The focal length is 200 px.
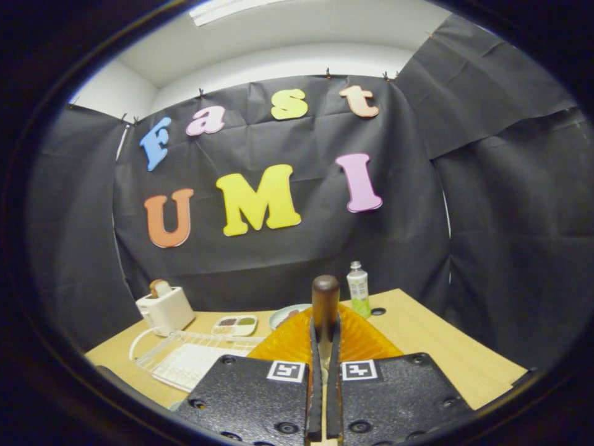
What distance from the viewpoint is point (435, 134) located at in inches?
28.94

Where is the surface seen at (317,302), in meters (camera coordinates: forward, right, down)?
(0.096, 0.010, 0.048)

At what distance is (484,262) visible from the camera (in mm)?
546

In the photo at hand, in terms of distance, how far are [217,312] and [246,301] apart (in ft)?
0.51

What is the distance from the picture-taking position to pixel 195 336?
42.2 centimetres

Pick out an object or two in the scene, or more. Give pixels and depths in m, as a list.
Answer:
- square black-and-white coded marker [286,370]: 0.057 m
- bottle [358,288]: 0.524 m
- spoon [326,296]: 0.094 m

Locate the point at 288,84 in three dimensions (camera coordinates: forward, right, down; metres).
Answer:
(0.917, -0.097, -0.956)

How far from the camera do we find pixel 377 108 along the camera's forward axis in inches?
35.49

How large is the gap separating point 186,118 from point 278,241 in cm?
98.9

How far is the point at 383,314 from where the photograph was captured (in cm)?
50.4

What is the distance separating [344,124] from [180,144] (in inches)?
34.82

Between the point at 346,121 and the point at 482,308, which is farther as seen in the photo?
the point at 346,121

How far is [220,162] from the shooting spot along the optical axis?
2.873 ft

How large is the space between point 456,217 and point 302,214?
0.75 meters

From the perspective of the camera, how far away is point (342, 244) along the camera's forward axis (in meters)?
0.85

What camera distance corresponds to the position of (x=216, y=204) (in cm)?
86.9
